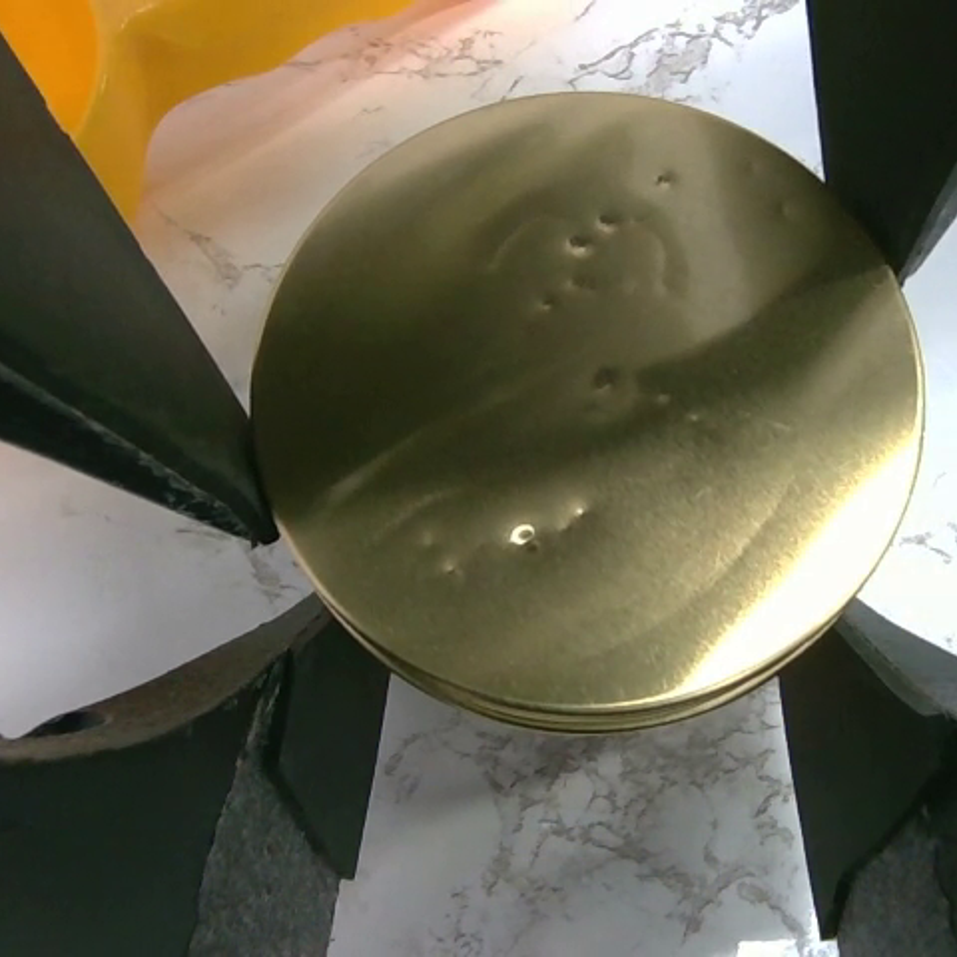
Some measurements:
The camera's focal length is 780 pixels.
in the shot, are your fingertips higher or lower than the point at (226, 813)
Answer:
higher
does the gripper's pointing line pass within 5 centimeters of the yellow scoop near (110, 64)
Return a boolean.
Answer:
false
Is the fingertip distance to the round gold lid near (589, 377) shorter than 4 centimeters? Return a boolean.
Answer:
false
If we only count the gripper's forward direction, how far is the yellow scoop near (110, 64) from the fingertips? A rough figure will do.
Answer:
6 centimeters
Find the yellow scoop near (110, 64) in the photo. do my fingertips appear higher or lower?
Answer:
lower
